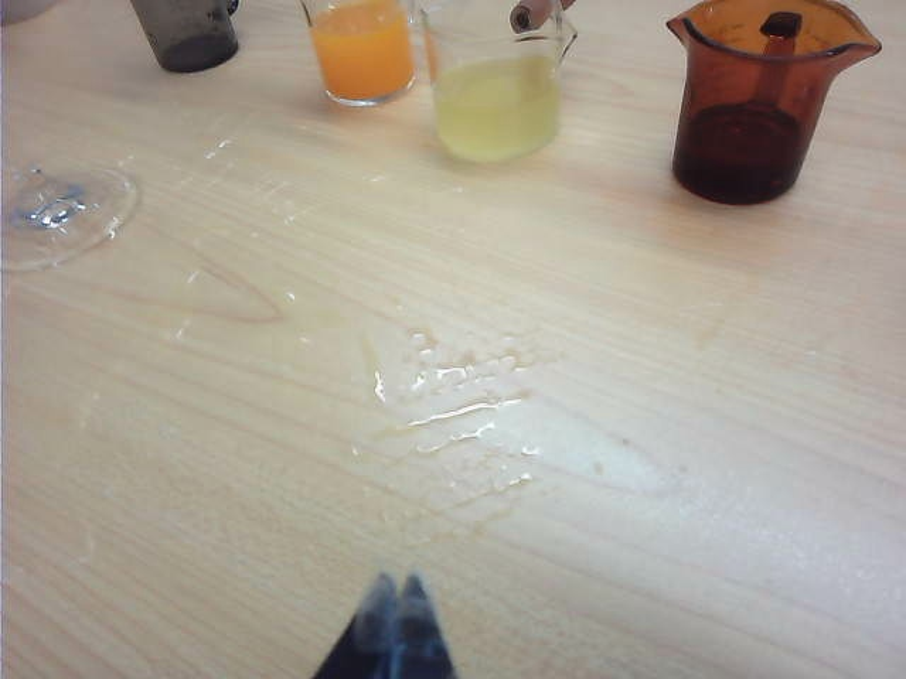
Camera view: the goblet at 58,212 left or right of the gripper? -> Left
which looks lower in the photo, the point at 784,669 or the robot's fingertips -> The point at 784,669
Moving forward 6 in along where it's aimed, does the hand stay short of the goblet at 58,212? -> Yes
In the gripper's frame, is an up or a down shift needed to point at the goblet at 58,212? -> Down
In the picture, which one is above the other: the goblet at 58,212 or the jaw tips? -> The goblet at 58,212
